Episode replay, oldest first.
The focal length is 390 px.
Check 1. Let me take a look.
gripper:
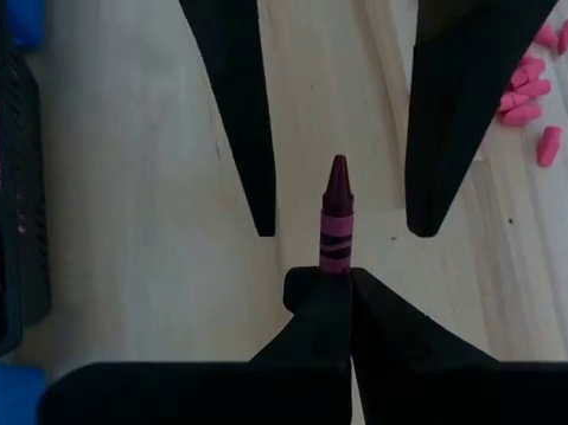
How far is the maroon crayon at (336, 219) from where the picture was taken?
The maroon crayon at (336, 219) sits about 0.095m away.

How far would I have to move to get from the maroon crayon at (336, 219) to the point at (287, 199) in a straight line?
Around 0.131m.

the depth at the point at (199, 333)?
Roughly 0.207m.

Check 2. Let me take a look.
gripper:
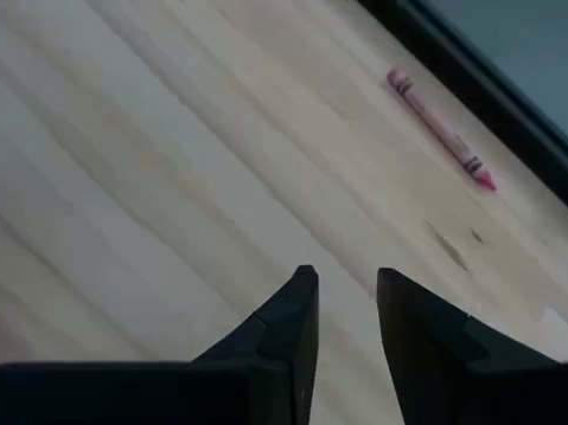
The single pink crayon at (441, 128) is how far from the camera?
0.214m from the camera.

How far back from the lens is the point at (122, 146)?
The depth is 0.183m.

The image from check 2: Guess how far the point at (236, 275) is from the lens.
Its depth is about 0.174m.

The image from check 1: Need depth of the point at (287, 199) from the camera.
Around 0.225m.

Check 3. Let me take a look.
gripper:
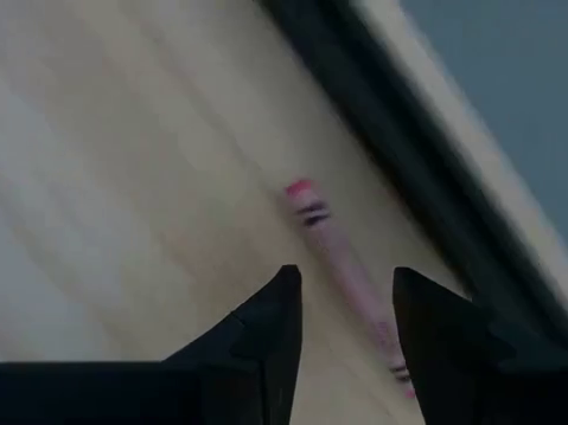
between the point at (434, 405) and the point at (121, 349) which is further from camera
The point at (121, 349) lies farther out.

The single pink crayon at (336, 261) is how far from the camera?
Depth: 0.128m.

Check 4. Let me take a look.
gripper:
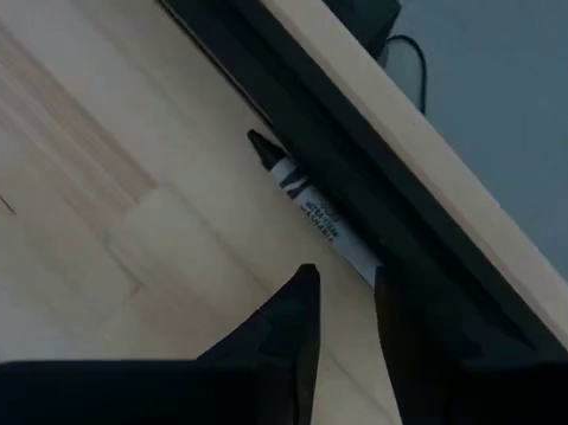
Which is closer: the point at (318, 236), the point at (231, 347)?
The point at (231, 347) is closest.

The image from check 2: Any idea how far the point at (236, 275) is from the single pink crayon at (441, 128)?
roughly 0.140m

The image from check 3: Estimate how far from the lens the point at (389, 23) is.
Depth: 0.120m.

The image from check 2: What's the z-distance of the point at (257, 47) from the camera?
I'd say 0.214m.

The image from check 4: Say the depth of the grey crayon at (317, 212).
Somewhere near 0.120m.

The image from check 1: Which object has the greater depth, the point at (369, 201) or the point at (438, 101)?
Probably the point at (369, 201).

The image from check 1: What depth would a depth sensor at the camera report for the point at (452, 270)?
It's 0.222m away.

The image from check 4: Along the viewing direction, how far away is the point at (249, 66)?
It's 0.111m away.

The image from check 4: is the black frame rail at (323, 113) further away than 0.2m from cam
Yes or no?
no

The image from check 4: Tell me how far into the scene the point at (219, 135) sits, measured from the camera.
Estimated at 0.127m.

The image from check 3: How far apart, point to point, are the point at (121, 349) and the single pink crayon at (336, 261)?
My estimate is 0.074m.

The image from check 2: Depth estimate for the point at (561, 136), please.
I'd say 0.213m.

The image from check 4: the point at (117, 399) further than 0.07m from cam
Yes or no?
no

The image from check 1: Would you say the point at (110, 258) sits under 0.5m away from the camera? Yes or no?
yes

